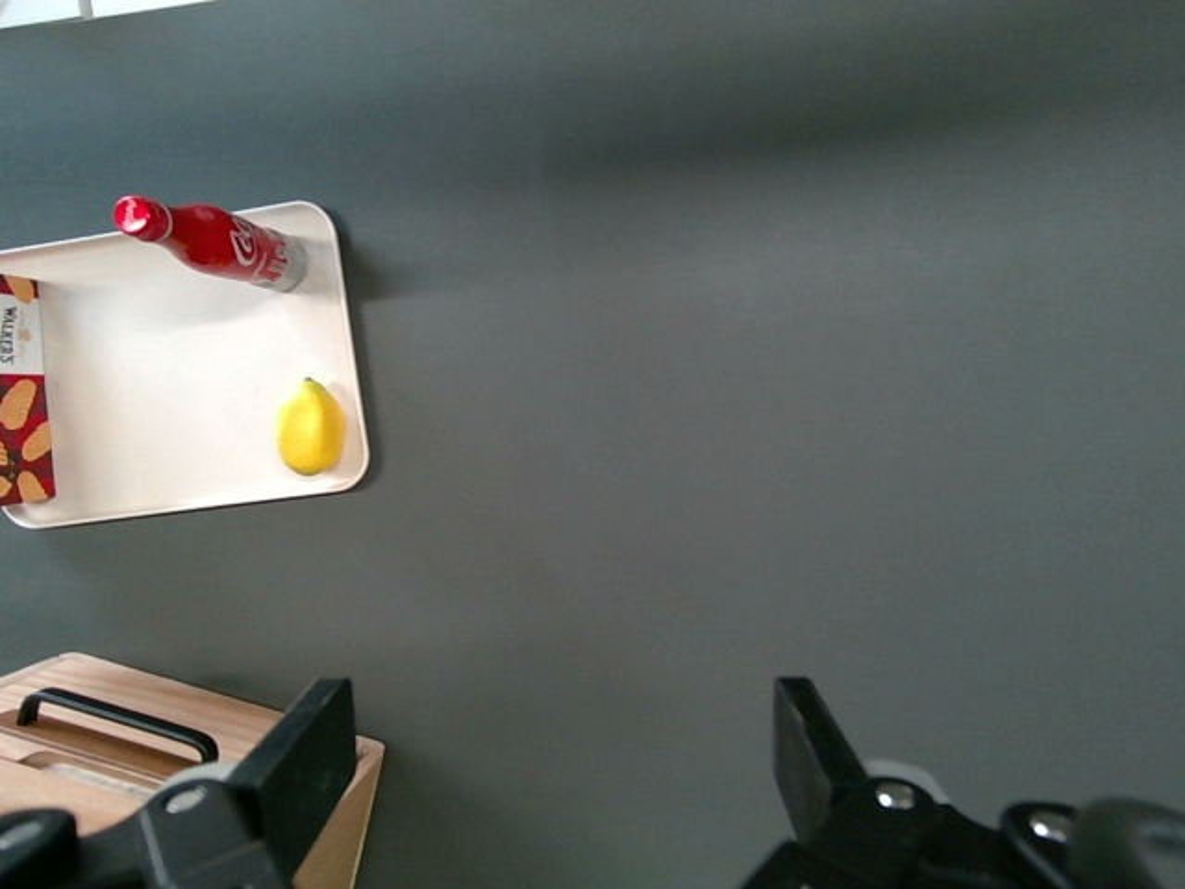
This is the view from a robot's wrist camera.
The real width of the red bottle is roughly 49 millimeters.
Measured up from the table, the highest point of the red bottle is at 181 millimeters.
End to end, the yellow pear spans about 84 millimeters.
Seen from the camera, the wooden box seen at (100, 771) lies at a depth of 532 millimeters.
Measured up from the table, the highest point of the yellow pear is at 44 millimeters.
